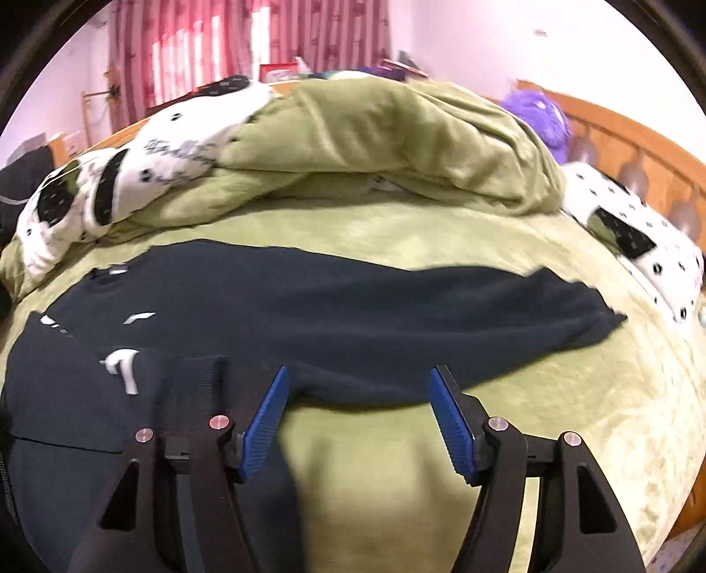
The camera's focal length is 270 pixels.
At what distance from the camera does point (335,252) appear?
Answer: 35.8cm
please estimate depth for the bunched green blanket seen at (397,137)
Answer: 38.7cm
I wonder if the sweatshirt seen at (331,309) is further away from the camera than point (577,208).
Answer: no
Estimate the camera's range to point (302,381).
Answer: 18.4cm
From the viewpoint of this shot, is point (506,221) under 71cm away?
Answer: yes
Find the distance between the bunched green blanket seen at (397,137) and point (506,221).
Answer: 25.6cm
